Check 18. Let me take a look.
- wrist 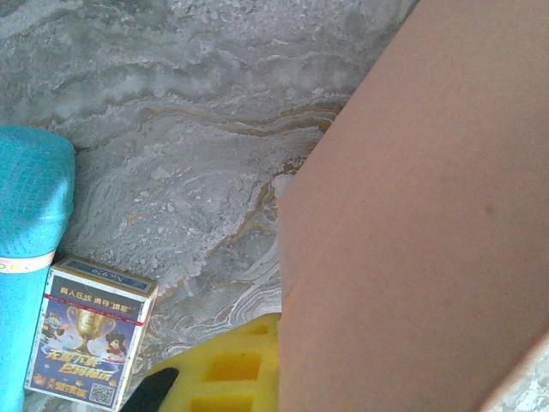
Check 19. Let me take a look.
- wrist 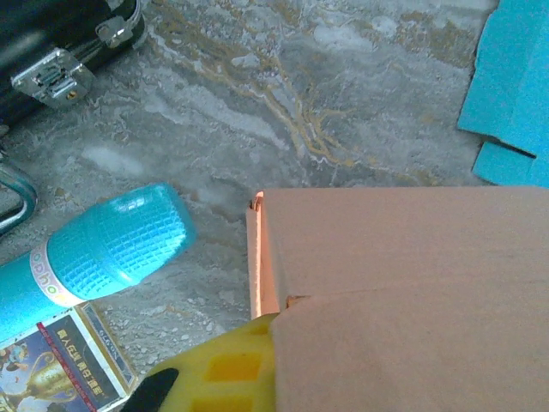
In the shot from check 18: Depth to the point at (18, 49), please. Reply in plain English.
The point at (18, 49) appears at a camera distance of 7.1 in.
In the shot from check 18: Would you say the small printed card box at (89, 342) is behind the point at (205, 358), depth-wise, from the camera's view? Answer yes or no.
yes
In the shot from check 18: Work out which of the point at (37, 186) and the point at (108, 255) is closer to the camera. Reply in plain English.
From the camera's viewpoint, the closer of the point at (37, 186) and the point at (108, 255) is the point at (37, 186).
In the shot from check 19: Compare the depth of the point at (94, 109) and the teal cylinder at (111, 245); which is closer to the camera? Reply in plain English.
Between the point at (94, 109) and the teal cylinder at (111, 245), the one more in the foreground is the teal cylinder at (111, 245).
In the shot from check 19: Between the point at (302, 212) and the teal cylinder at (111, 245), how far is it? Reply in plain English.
From the teal cylinder at (111, 245) to the point at (302, 212) it is 3.5 in.
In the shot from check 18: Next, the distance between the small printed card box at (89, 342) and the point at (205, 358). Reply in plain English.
The straight-line distance between the small printed card box at (89, 342) and the point at (205, 358) is 7.0 in.
